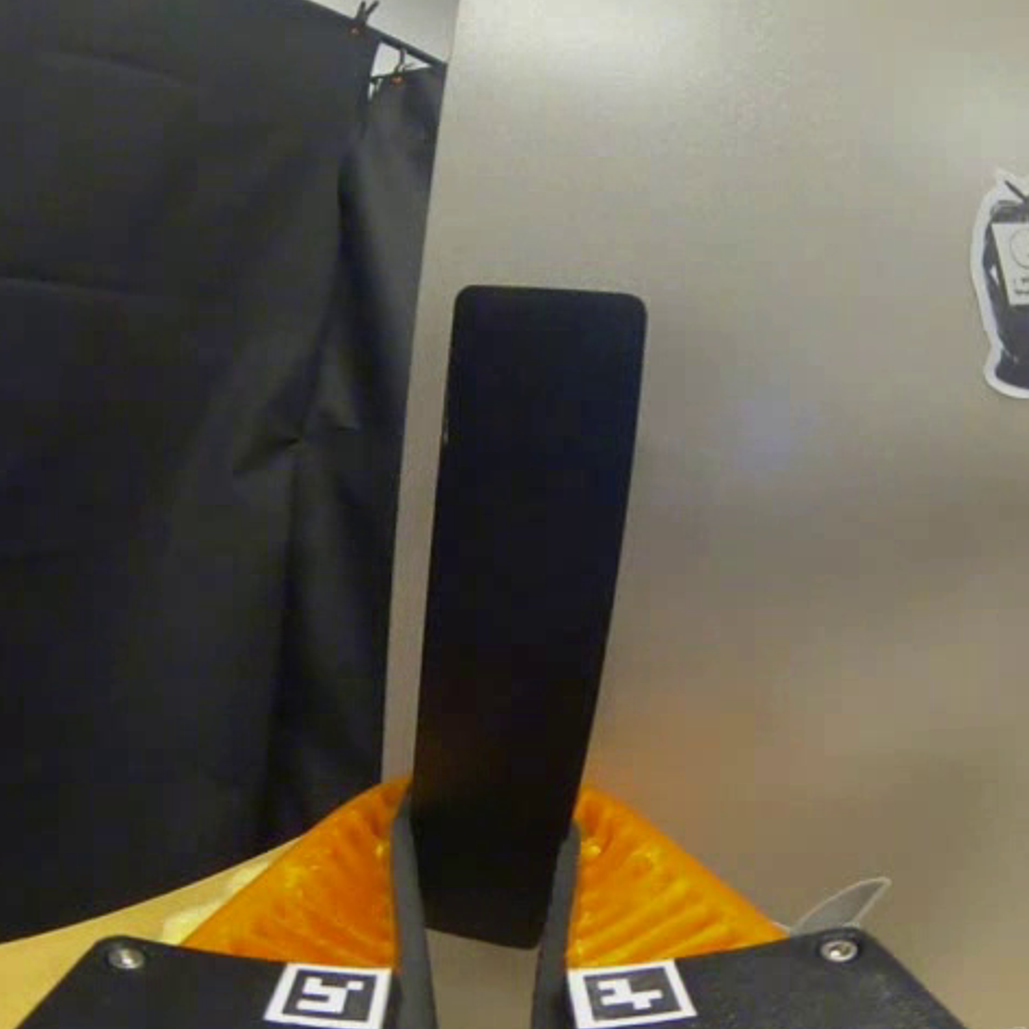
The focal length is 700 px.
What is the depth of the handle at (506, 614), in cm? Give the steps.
Physical span: about 3.5 cm
Edge pixels: (426, 607), (610, 625)
Span in pixels = sqrt((610 - 426)^2 + (625 - 607)^2) = 185 px
Distance = focal length * physical span / span in pixels = 700 * 3.5 / 185 = 13.2 cm
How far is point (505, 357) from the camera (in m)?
0.126
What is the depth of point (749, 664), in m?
0.151
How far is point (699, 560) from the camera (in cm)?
15.5
